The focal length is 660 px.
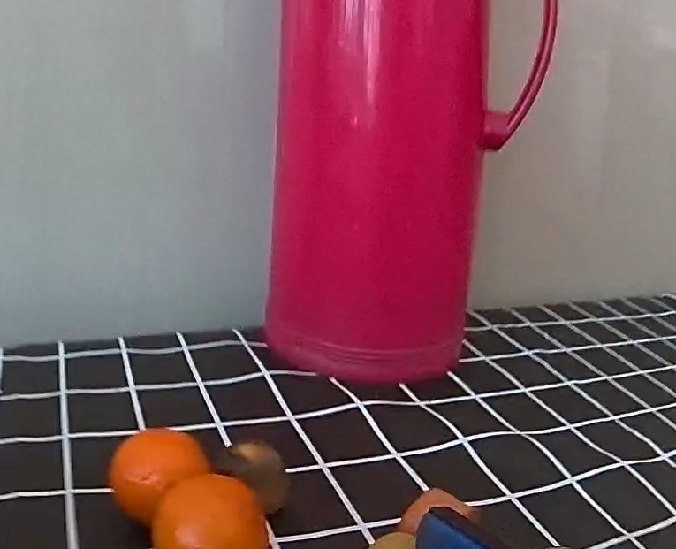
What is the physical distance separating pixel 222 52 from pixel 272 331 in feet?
0.629

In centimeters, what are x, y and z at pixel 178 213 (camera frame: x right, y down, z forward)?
(-10.9, -4.3, 44.7)

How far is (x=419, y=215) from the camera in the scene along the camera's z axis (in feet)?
1.244

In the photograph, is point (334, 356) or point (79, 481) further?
point (334, 356)

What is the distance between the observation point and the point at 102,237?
430mm

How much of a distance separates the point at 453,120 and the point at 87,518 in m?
0.285

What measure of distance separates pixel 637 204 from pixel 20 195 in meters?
0.554

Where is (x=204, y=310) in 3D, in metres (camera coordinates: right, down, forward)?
(-0.096, 0.026, 0.471)

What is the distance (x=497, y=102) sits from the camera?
520mm

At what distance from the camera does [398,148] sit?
36.7 centimetres

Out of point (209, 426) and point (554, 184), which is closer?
point (209, 426)

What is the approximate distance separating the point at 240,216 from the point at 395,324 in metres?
0.145

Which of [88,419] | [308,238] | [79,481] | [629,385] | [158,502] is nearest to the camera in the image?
[158,502]

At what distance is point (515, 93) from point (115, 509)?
44.3 centimetres

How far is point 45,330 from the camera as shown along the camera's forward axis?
0.428 metres

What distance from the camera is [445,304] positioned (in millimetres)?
406

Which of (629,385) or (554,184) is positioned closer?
(629,385)

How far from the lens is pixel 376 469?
0.994 feet

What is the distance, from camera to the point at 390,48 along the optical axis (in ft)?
1.150

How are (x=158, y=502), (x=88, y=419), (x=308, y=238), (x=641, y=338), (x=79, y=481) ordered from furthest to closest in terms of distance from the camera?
(x=641, y=338) > (x=308, y=238) > (x=88, y=419) > (x=79, y=481) > (x=158, y=502)

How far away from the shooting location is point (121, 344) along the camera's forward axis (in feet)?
1.331

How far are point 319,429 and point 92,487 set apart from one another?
0.400 feet

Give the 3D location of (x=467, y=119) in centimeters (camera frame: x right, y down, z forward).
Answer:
(7.8, -9.1, 37.9)
